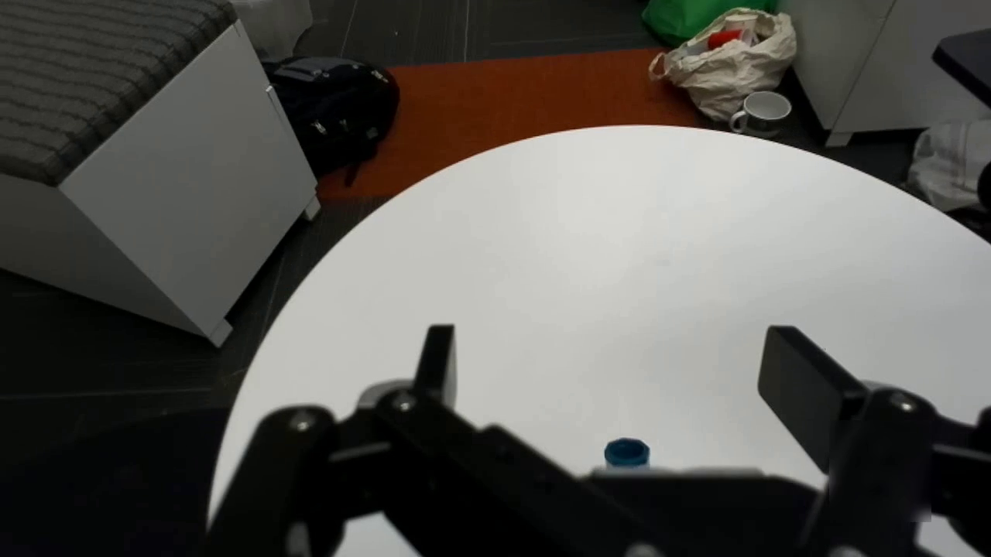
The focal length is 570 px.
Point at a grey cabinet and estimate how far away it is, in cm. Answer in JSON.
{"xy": [186, 202], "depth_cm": 107.6}
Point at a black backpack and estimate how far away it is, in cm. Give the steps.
Pixel: (333, 107)
Endpoints: (321, 57), (369, 159)
Size in pixels = sqrt((369 - 321)^2 + (159 - 57)^2) = 113 px
Actual size ≈ 30.0 cm
Distance from the camera = focal length * actual size / size in pixels = 570 * 30.0 / 113 = 151.3 cm
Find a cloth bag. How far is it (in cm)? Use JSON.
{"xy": [724, 63], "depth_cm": 155.5}
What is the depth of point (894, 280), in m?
0.426
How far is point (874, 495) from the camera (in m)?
0.083
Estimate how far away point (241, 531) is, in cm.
8.2
